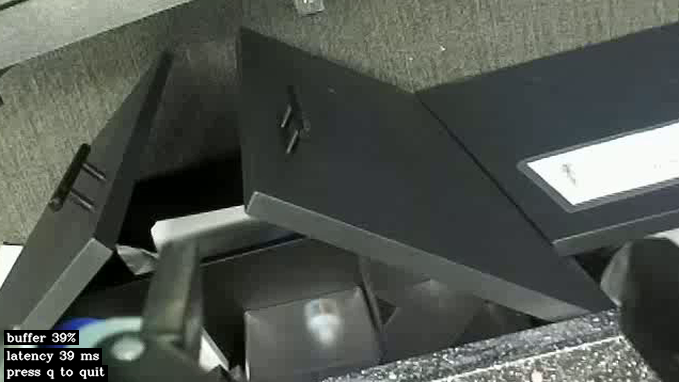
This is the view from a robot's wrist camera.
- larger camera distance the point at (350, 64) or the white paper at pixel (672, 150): the point at (350, 64)
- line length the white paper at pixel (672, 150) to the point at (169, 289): 0.830 m
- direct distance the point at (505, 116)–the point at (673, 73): 0.235 m
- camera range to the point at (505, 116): 1.100 m
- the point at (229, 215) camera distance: 1.330 m
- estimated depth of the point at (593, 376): 0.594 m
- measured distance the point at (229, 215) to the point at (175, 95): 0.242 m
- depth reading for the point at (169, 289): 0.134 m
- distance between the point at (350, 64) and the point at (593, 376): 0.883 m
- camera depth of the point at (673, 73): 1.111 m
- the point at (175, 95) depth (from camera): 1.383 m
